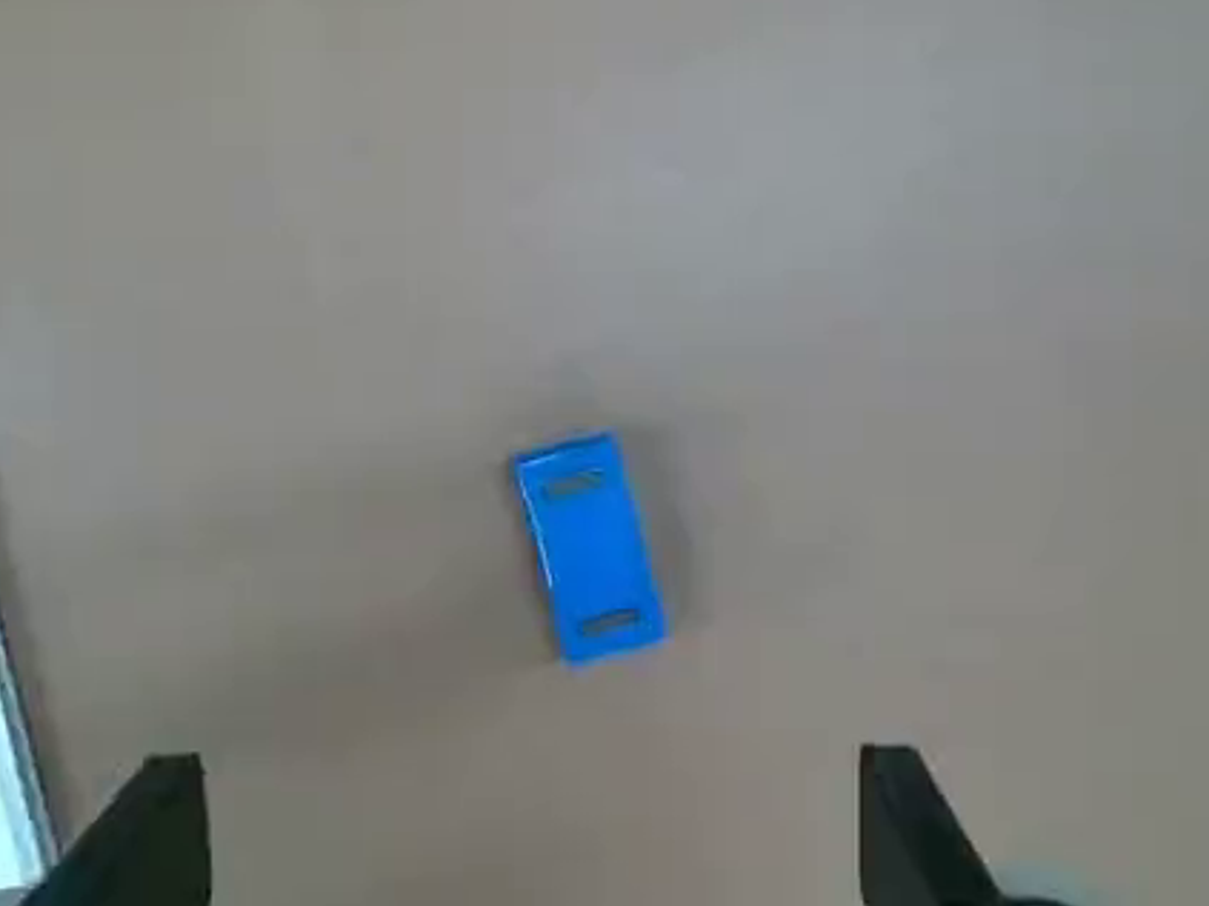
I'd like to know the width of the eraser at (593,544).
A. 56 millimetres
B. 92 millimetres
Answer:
A
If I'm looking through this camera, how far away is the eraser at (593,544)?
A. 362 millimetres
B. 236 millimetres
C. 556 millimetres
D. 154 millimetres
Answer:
C
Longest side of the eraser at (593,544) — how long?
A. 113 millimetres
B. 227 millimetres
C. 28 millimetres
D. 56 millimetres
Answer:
A
